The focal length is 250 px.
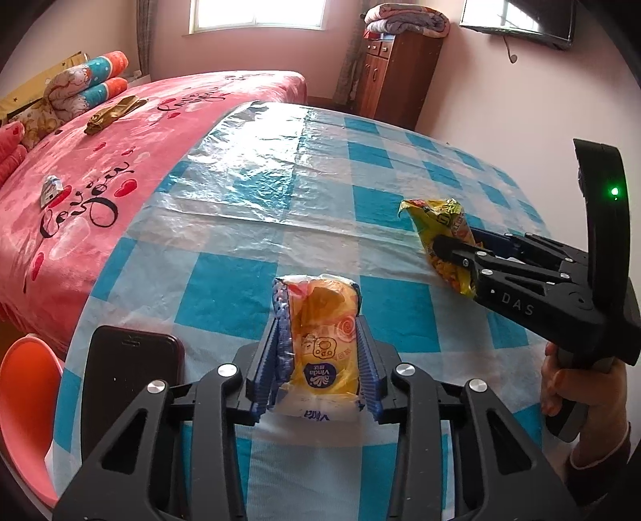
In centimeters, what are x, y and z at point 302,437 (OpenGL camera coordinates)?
(-0.7, -8.9, -10.1)

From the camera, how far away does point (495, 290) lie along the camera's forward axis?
0.338 ft

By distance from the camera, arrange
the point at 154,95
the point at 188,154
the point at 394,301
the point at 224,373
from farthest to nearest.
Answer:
the point at 154,95 → the point at 188,154 → the point at 394,301 → the point at 224,373

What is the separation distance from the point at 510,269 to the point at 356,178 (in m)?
0.180

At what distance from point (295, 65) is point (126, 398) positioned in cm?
274.8

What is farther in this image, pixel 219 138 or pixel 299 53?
pixel 299 53

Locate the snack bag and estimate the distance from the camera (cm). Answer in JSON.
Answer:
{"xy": [436, 216], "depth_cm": 16.4}

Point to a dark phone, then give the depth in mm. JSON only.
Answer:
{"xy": [128, 368], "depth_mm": 95}

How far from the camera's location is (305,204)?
20.8 centimetres

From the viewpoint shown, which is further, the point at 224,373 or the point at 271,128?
the point at 271,128

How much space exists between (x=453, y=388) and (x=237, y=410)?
0.242ft

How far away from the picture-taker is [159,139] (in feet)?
1.561

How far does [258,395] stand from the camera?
7.1cm

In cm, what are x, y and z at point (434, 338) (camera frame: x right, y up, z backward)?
(8.0, -5.2, -14.8)

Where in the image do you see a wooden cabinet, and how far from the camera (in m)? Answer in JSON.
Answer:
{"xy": [396, 76], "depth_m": 1.150}

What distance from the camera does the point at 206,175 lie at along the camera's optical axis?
8.40 inches

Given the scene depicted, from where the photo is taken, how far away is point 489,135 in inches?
28.58

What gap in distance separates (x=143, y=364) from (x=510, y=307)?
0.196 meters

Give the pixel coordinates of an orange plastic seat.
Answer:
(24, 384)

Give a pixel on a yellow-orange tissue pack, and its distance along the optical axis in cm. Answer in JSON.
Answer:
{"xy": [322, 304], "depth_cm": 12.3}

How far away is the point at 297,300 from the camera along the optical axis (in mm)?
123

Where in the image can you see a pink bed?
(100,160)

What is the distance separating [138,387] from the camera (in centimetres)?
9.1
